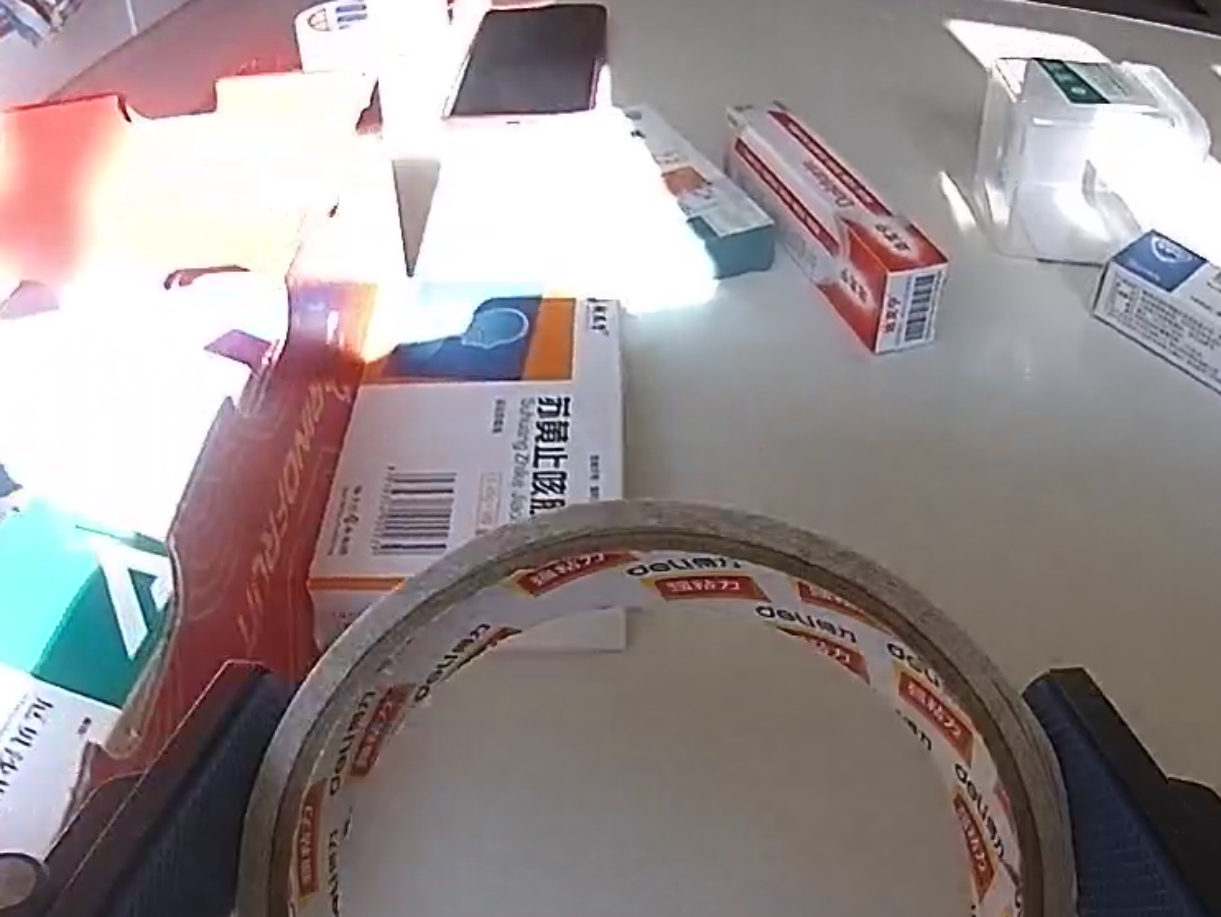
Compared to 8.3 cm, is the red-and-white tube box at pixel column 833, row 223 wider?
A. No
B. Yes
A
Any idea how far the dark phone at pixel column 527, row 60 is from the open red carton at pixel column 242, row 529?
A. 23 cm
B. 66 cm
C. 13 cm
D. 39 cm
D
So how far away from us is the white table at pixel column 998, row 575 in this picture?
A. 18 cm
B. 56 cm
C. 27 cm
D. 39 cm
C
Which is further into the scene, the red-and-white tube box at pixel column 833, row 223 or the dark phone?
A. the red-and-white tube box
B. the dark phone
B
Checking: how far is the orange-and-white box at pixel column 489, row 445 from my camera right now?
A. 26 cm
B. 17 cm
A
